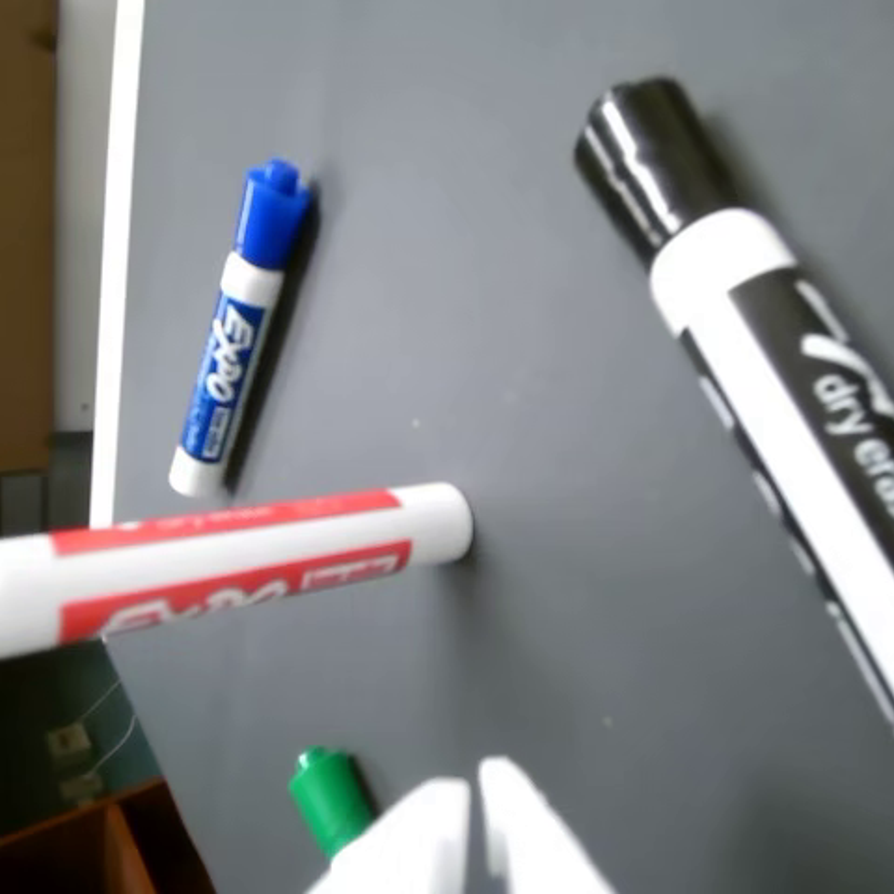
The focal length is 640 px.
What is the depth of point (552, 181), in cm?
11.1
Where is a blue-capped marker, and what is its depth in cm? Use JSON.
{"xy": [276, 200], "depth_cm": 16.3}
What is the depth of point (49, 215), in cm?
44.4
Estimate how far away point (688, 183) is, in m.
0.083
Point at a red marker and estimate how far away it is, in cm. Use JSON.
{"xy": [40, 591], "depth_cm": 8.9}
